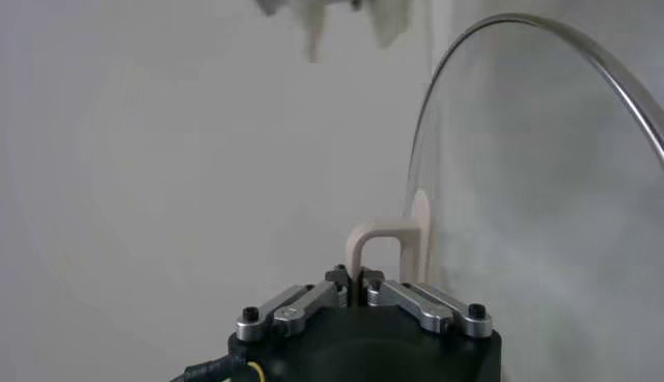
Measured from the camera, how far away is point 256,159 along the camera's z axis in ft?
1.832

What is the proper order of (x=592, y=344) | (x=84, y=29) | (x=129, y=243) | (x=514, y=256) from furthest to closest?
(x=129, y=243), (x=84, y=29), (x=514, y=256), (x=592, y=344)

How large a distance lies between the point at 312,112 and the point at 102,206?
38.5 centimetres

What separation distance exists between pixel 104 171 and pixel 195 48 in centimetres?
25.1

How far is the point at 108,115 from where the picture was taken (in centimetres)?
53.8

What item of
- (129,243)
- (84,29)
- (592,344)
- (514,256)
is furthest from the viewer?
(129,243)

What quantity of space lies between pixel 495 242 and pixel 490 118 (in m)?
0.135

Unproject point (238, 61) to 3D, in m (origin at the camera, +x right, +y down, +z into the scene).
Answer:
(-0.145, -0.208, 0.526)

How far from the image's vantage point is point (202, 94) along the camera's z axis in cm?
53.5

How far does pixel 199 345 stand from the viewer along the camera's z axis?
0.626 m

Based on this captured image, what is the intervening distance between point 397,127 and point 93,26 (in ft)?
1.607

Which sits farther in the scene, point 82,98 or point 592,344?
point 82,98

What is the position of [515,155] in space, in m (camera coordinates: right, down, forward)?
(0.173, -0.039, 0.322)

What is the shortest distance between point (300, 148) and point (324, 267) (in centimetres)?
20.9

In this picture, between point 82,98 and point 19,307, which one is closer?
point 82,98

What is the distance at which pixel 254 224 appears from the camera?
0.582 meters

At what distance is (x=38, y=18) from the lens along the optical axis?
1.665 feet

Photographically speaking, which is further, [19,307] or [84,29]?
[19,307]

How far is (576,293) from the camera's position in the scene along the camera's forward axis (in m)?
0.262

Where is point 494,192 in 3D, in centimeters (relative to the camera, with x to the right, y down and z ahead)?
(17.6, -0.4, 37.0)

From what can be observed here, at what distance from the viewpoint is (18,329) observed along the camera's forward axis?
60.9cm

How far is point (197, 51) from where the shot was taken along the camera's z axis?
522mm

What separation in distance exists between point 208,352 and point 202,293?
119 mm
